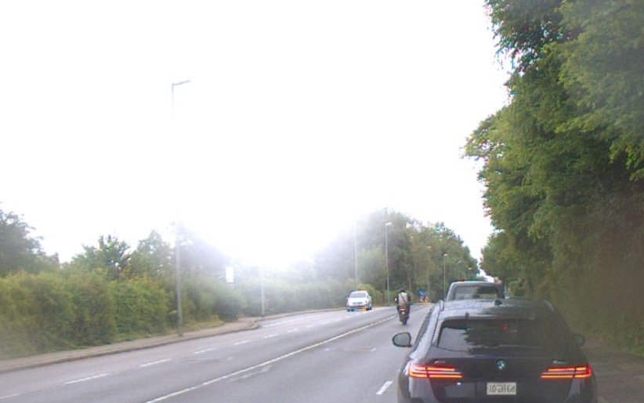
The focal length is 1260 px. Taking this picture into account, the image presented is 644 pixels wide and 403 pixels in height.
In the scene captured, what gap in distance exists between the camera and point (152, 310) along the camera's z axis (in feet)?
176

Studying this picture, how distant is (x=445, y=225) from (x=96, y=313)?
3655 centimetres

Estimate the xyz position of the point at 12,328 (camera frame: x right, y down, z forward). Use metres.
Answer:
(-8.78, 3.48, 37.39)

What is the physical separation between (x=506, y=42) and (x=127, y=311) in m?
23.4

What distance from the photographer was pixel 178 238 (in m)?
53.4

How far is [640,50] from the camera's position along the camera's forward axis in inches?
760

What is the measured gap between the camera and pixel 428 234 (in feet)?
35.2

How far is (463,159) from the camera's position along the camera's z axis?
75.4m

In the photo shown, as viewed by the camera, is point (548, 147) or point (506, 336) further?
point (548, 147)

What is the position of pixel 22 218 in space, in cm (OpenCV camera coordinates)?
(-1098, 64, 4857)

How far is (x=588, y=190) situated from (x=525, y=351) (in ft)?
64.7

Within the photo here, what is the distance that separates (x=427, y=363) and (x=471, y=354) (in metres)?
0.38

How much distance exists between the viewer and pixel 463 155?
75164mm

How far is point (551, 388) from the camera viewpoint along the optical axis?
1054 cm

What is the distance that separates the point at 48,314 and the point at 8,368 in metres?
9.08

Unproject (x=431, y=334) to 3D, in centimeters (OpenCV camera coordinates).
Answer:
(93, 108, 1070)

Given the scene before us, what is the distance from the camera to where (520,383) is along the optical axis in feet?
34.4

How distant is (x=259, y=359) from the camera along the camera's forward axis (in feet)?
100

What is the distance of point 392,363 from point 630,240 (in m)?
19.2
